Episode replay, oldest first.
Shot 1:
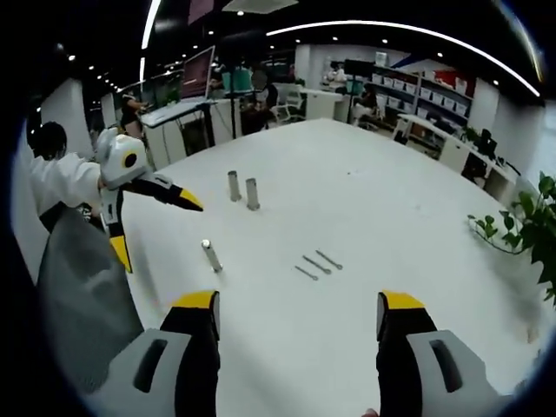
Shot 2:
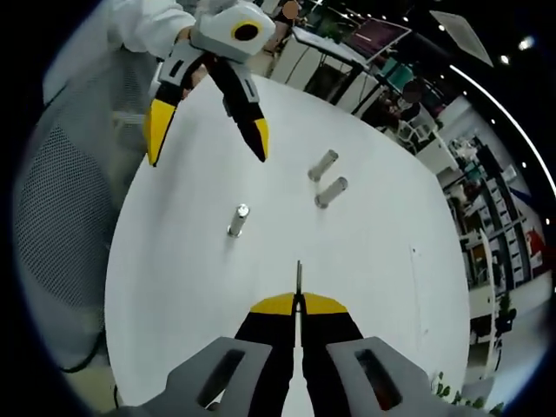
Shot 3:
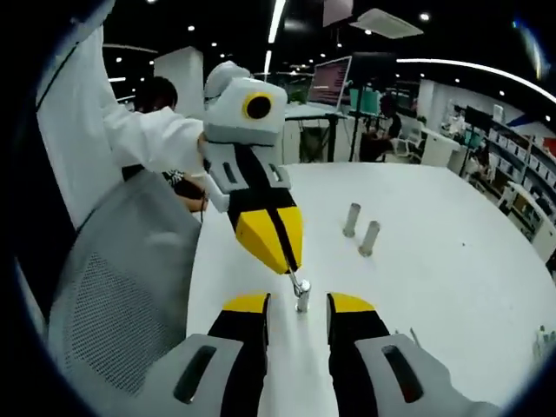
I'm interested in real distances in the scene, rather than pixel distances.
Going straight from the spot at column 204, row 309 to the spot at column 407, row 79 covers 599.7 cm.
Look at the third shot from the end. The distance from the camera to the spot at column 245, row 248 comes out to 29.8 cm.
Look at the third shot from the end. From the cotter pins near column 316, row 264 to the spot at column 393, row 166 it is 50.5 cm.
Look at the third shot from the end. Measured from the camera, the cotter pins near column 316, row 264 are 27.8 cm away.
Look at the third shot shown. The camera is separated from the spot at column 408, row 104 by 366.2 cm.
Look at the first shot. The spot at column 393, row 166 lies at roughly 57.2 cm from the camera.
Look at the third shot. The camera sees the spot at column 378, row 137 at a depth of 200.8 cm.
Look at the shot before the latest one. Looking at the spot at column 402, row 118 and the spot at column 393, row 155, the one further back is the spot at column 402, row 118.
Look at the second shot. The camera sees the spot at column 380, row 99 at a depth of 172.2 cm.
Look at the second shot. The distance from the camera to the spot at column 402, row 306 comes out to 29.0 cm.
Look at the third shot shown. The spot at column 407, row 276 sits 25.3 cm from the camera.
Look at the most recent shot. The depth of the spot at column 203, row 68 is 321.7 cm.
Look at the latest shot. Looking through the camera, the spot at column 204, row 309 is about 21.3 cm away.
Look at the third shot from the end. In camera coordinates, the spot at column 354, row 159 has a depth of 58.1 cm.
